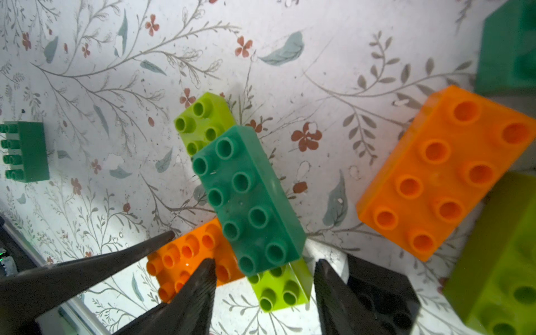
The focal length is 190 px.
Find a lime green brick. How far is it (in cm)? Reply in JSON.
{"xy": [205, 120], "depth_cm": 10.8}
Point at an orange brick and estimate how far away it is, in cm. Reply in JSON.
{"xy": [466, 137], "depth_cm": 7.2}
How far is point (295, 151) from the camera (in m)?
0.117
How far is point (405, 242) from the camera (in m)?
0.083
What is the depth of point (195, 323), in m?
0.073
